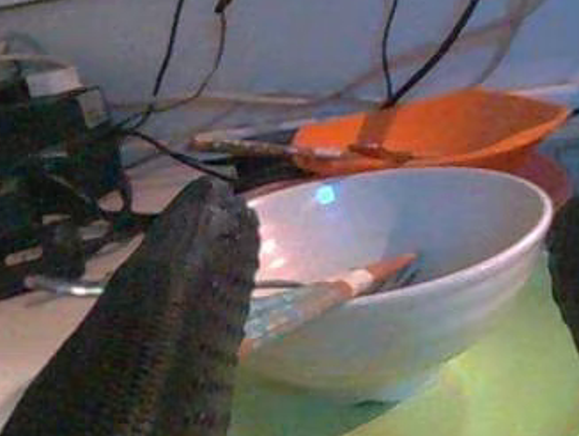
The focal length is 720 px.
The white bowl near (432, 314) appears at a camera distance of 0.234 m.
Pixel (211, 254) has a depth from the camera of 0.085 m.
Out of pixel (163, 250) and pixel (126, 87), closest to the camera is pixel (163, 250).
